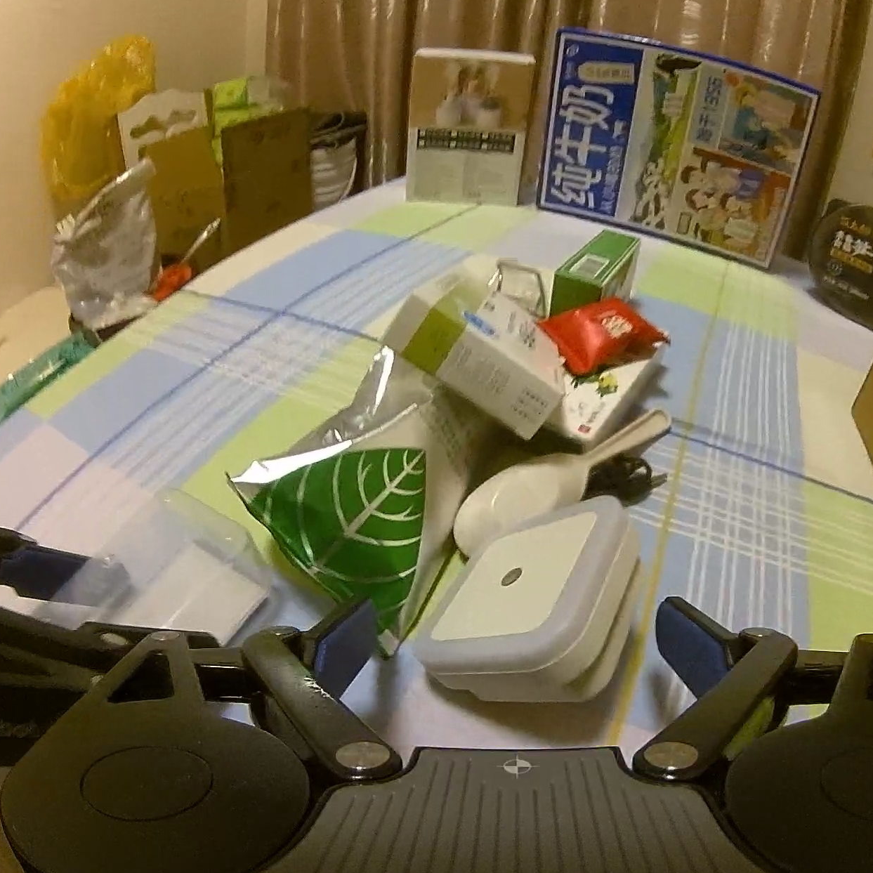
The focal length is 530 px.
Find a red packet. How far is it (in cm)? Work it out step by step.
Location: (602, 330)
Opposite edges: (594, 303), (615, 366)
Size in pixels = sqrt((615 - 594)**2 + (366 - 303)**2) = 66 px
True size ~ 3.6 cm
Depth = focal length * true size / size in pixels = 530 * 3.6 / 66 = 28.9 cm
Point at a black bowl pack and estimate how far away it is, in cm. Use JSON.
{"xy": [862, 263], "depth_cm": 41.7}
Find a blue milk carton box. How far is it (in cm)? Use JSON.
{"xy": [680, 144], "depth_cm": 44.0}
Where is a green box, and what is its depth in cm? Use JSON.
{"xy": [599, 270], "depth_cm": 29.4}
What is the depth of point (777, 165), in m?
0.415
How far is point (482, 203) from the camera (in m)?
0.539
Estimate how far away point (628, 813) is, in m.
0.048
